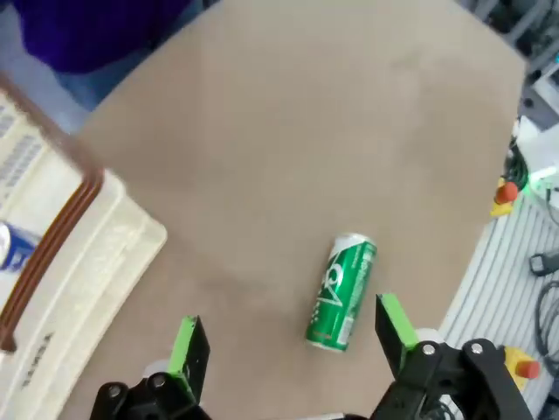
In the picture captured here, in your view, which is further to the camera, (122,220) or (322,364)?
(322,364)

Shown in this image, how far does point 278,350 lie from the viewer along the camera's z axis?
36.0 cm

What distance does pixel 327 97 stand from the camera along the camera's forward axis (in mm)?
474

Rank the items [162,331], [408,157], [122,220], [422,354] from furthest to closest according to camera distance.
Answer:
1. [408,157]
2. [162,331]
3. [122,220]
4. [422,354]

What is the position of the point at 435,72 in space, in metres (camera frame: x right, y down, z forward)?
(0.330, -0.298, 0.549)

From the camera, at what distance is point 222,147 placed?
16.50 inches

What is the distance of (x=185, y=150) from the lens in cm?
40.9

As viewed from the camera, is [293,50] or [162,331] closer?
[162,331]

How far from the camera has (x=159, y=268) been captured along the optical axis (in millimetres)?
363

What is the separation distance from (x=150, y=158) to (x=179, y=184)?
5.6 cm

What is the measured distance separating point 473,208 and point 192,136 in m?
0.47

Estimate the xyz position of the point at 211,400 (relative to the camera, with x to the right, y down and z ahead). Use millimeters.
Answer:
(-75, 217, 329)

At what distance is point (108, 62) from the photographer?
1.620ft

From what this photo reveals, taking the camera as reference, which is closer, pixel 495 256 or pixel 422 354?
pixel 422 354

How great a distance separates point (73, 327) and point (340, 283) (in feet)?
0.93

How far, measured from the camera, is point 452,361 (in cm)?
9.3

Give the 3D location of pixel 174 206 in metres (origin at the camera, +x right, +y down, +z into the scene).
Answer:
(-0.127, -0.014, 0.386)

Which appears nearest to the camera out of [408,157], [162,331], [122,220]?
[122,220]

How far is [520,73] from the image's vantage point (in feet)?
2.10

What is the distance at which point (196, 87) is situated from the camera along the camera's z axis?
0.44m

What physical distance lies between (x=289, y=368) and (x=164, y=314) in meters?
0.16

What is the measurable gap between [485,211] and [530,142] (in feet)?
1.00

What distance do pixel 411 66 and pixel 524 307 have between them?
0.60m
